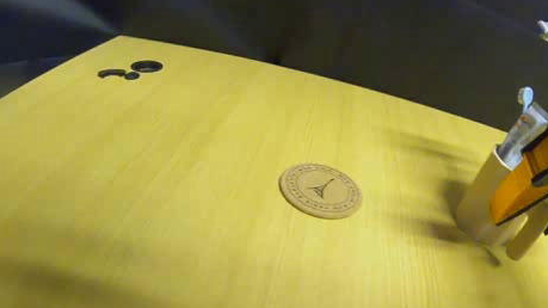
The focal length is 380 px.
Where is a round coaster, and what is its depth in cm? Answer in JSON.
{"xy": [319, 190], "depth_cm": 41.7}
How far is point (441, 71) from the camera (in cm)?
61.7
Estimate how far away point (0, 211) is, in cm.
28.4
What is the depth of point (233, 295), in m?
0.285
